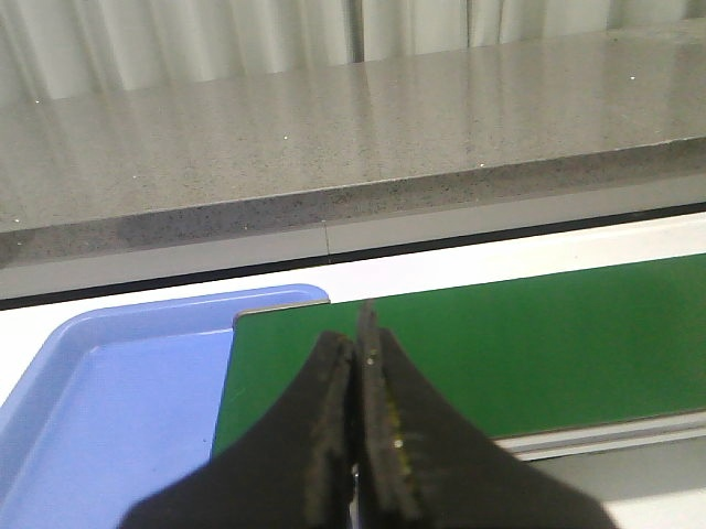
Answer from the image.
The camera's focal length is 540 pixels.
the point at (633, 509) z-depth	13 inches
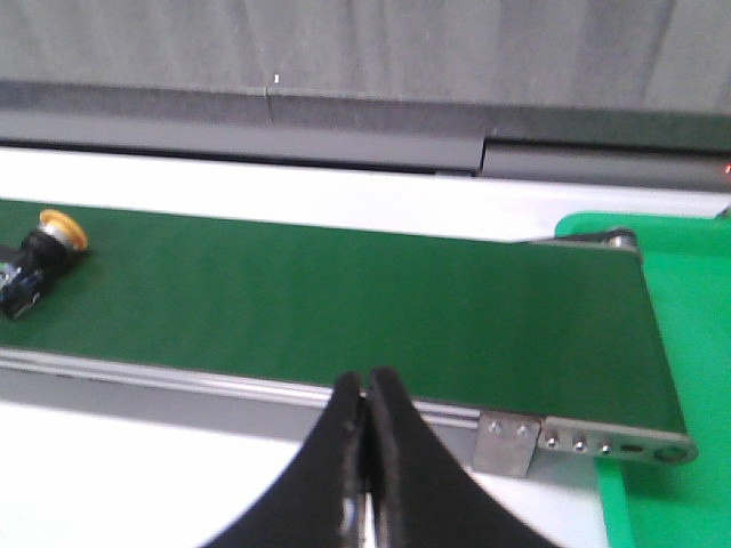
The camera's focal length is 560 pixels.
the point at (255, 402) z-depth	16 inches
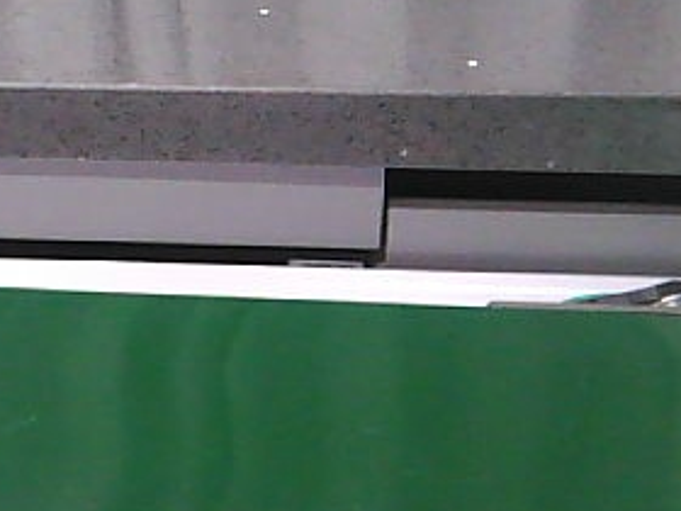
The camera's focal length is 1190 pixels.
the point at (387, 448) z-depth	14 inches
